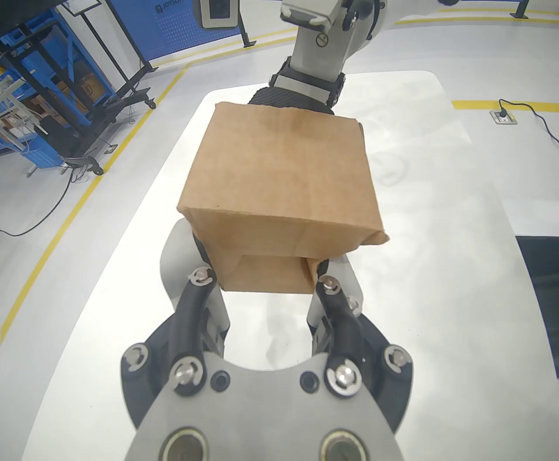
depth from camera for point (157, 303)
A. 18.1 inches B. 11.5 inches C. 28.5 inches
B
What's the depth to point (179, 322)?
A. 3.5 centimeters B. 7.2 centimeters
B
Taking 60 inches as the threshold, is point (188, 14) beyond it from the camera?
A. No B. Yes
B
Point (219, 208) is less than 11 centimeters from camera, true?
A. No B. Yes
B
